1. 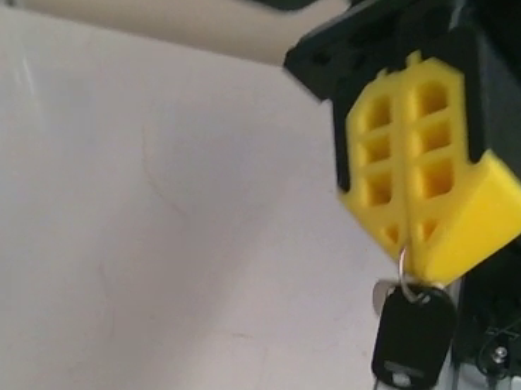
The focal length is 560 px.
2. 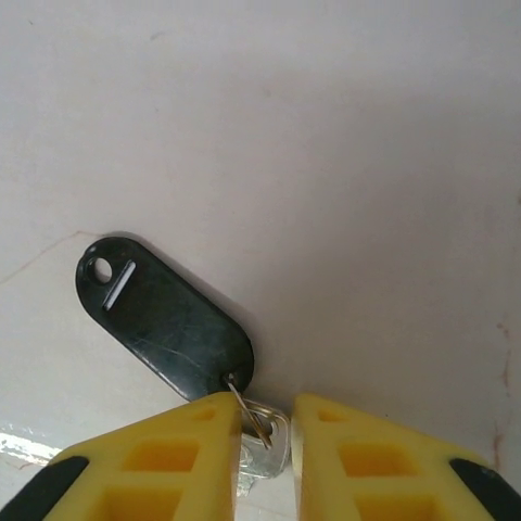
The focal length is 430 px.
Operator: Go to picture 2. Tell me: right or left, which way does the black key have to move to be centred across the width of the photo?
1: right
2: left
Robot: 1
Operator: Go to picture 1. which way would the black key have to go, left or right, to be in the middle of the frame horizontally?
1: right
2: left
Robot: 2
